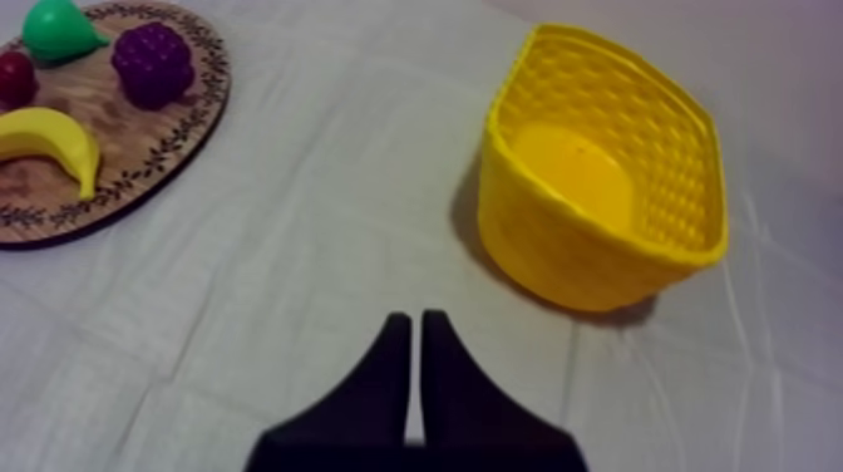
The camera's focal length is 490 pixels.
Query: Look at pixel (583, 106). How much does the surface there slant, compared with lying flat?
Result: around 81 deg
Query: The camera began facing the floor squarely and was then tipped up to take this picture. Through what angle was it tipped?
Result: around 36 deg
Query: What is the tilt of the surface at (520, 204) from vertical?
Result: around 11 deg
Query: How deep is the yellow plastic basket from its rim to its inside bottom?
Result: around 9.9 centimetres
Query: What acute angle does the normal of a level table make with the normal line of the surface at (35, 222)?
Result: around 9 deg
